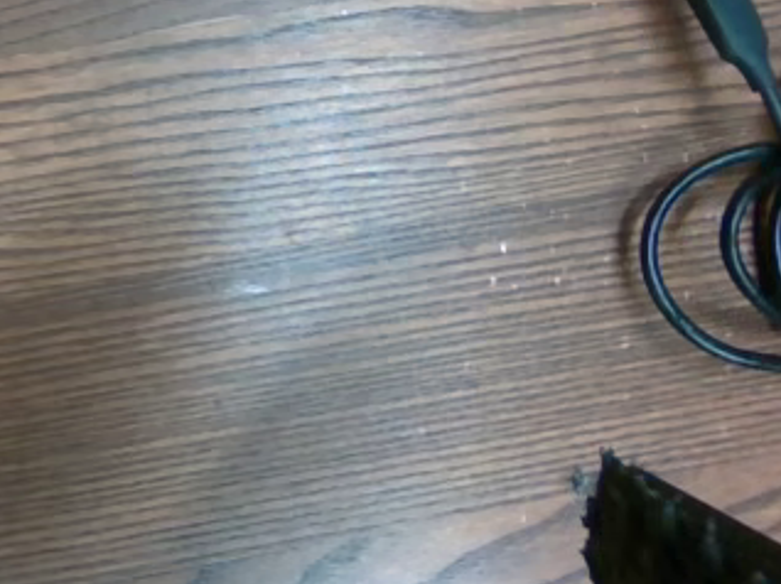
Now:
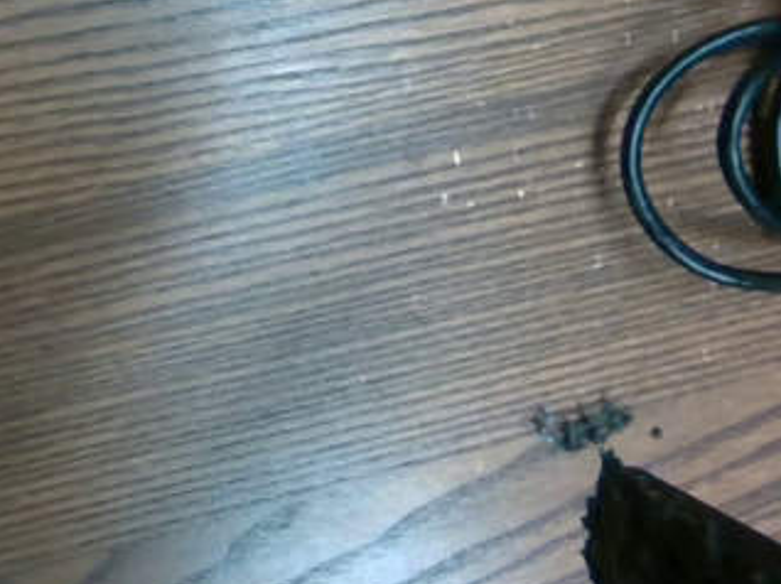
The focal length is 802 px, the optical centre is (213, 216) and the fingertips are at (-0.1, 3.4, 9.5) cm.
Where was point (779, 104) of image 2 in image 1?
[775, 216]
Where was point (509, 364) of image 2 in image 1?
[548, 427]
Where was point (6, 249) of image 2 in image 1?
[133, 301]
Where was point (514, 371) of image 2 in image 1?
[553, 434]
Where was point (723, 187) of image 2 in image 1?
[730, 283]
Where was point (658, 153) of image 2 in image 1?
[674, 253]
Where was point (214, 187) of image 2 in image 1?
[304, 261]
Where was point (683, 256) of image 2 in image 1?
[698, 337]
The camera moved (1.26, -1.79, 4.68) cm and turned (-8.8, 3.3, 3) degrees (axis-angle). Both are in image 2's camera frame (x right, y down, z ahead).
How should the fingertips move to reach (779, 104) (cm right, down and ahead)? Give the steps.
Match in image 1: (775, 216)
Lens distortion: small
Without the rotation = (775, 216) rotated by (8.8, -3.3, -3) degrees = (712, 66)
Shift in x = 712 − 779 = -67 px
Pixels from centre = 712 − 213 = 499 px
Depth = (focal length × move right − pixels from centre × move ahead) / shift = (802 × 1.26 − 499 × 4.68) / (-67) = (1010.52 − 2335.32) / (-67) = -1324.8 / (-67) = 19.8 cm
Right of the camera ≈ 14.1 cm
Down from the camera ≈ -2.8 cm
From the fingertips = (right, down, depth) − fingertips = (14.1, -2.8, 19.8) − (-0.1, 3.4, 9.5) = (14.2, -6.2, 10.3) cm
Between the fingers? no
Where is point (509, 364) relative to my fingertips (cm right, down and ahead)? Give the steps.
Match in image 1: (548, 427)
Lens distortion: small
Without the rotation = (548, 427) rotated by (8.8, -3.3, -3) degrees = (494, 281)
Shift in y = 281 − 364 = -83 px
Pixels from centre = 281 − 216 = 65 px
Depth = (focal length × move down − pixels from centre × move ahead) / shift = (802 × (-1.79) − 65 × 4.68) / (-83) = (-1435.58 − 304.2) / (-83) = -1739.78 / (-83) = 21.0 cm
Right of the camera = (x − centre x) × depth / focal length = (509 − 213) × 21.0 / 802 = 7.8 cm
Down from the camera = (y − centre y) × depth / focal length = (364 − 216) × 21.0 / 802 = 3.9 cm
From the fingertips = (right, down, depth) − fingertips = (7.8, 3.9, 21.0) − (-0.1, 3.4, 9.5) = (7.9, 0.5, 11.5) cm
Between the fingers? no
